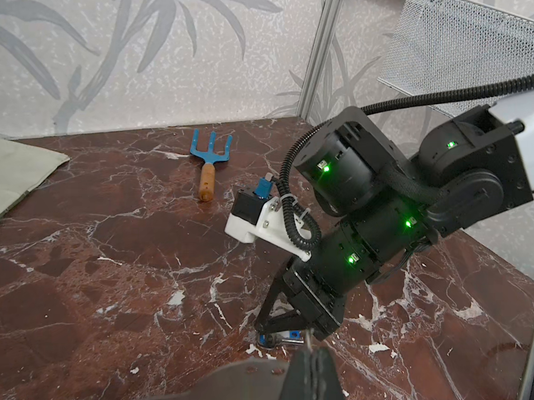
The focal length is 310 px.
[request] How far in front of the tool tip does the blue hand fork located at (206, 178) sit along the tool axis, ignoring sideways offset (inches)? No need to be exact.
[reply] 15
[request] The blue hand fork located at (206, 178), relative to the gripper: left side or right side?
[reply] left
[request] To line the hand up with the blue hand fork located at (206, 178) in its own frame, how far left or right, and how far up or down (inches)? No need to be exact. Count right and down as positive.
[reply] -7, 5
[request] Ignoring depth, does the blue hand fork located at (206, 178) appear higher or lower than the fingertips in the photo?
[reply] higher
